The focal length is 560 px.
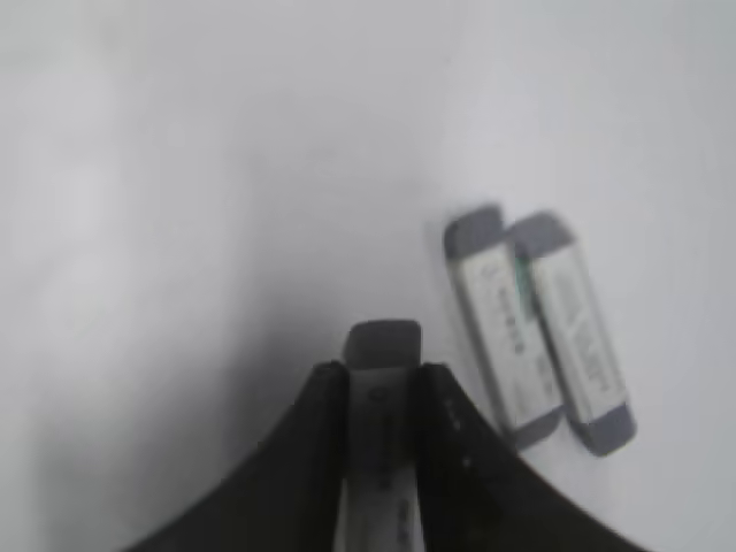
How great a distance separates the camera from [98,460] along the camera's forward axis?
12.4cm

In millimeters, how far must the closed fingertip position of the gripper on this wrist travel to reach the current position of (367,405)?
14

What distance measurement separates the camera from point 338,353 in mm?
137

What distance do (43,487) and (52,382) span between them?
0.075ft

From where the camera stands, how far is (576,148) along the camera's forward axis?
0.491ft

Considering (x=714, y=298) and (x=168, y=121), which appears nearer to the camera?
(x=168, y=121)

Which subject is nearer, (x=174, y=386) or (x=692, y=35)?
(x=174, y=386)

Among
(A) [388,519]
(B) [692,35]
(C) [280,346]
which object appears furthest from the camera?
(B) [692,35]

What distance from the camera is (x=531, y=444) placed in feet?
0.486

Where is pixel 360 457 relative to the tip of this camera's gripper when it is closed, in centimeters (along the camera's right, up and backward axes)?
(-0.4, -0.3, 1.2)

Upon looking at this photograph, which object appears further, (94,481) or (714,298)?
(714,298)

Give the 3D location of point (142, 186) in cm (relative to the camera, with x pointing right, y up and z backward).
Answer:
(-4.8, 1.5, -12.2)

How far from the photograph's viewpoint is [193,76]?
0.400 ft

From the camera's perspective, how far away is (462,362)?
0.479ft

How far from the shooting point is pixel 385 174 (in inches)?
5.35

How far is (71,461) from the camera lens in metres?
0.123

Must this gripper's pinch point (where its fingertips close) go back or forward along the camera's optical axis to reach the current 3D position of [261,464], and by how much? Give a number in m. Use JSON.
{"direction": "back", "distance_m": 0.039}

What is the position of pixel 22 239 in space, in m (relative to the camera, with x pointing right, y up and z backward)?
(-0.070, 0.003, -0.116)

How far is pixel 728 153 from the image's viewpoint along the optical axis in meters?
0.163

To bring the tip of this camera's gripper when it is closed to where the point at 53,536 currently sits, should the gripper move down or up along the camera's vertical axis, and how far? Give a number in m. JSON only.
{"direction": "down", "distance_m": 0.025}

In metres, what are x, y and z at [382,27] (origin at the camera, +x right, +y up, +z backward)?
(0.003, 0.053, -0.132)

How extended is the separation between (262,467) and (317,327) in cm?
5.7

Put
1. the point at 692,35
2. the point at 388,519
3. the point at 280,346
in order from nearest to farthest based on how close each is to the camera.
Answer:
1. the point at 388,519
2. the point at 280,346
3. the point at 692,35

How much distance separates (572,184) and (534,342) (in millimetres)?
43

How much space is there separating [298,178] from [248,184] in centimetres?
1.1

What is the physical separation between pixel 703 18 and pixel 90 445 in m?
0.188

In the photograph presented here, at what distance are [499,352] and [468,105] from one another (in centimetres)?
6.3
